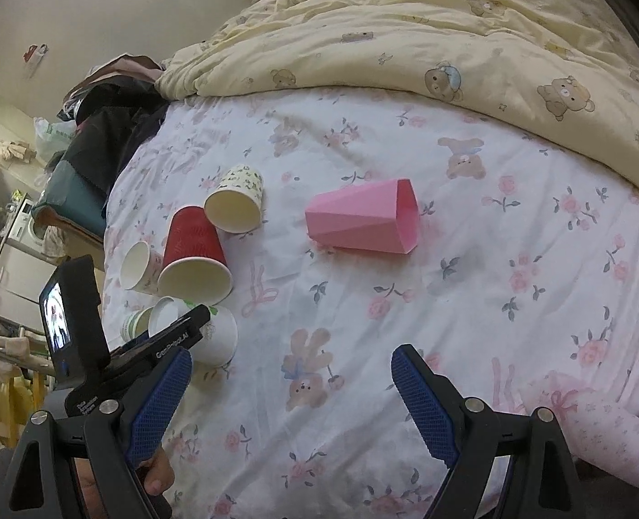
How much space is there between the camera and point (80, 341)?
0.390ft

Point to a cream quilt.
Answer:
[439, 39]

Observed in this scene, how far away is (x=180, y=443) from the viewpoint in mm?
245

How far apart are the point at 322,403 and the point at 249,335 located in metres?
0.11

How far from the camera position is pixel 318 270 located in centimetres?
28.4

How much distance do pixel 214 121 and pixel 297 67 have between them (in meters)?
0.24

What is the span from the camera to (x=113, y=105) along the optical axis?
0.76 meters

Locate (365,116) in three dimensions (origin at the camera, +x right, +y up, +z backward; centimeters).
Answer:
(6.4, 18.9, -33.4)

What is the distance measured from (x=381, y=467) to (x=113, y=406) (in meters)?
0.19

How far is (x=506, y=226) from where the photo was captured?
20.7cm

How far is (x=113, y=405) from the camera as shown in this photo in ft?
0.20

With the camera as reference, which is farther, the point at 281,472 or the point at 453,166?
the point at 453,166

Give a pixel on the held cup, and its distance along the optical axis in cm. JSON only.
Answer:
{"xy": [216, 336], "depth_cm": 26.8}

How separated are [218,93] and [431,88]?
1.698 ft

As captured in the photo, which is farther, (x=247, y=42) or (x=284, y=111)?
(x=247, y=42)

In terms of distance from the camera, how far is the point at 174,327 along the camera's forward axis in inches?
7.18

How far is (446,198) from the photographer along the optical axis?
9.72 inches

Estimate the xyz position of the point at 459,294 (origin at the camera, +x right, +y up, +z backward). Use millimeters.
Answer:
(117, -27, -210)

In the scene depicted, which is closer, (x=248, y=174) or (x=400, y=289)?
(x=400, y=289)
